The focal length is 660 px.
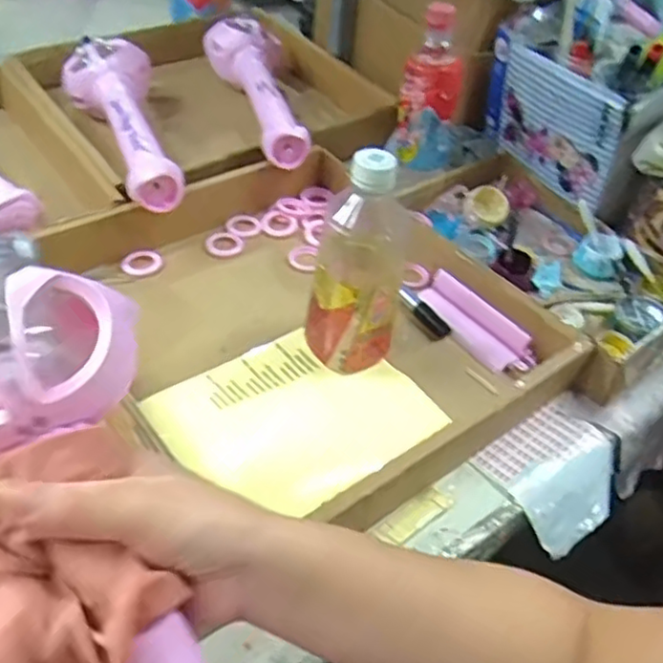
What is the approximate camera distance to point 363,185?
46.8 cm

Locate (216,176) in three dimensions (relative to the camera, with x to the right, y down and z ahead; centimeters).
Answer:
(-12.0, -16.2, 69.3)

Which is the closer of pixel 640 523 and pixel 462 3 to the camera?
pixel 462 3

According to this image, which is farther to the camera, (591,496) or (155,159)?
(155,159)

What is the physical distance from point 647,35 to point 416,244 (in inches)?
12.43

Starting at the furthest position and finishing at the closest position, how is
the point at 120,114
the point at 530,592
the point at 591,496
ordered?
the point at 120,114 → the point at 591,496 → the point at 530,592

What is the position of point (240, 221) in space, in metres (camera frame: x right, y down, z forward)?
(-0.097, -0.117, 0.705)

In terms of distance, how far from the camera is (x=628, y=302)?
2.105 feet

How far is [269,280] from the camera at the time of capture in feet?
2.155

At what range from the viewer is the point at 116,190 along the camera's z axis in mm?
643

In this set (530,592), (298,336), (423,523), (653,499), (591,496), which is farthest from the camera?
(653,499)

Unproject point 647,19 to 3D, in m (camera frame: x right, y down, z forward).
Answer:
(0.324, -0.320, 0.681)

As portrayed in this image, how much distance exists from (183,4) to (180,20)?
0.025 metres

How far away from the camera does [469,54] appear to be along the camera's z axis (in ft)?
2.409

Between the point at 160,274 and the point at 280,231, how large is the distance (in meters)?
0.137

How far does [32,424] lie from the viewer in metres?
0.277

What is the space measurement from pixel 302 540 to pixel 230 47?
2.354ft

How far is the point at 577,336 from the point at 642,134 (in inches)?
9.08

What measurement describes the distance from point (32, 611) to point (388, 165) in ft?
1.113

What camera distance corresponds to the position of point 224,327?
0.592 metres

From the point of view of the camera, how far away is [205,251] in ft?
2.183

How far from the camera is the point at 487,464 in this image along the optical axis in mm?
519

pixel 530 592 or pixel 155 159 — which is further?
pixel 155 159
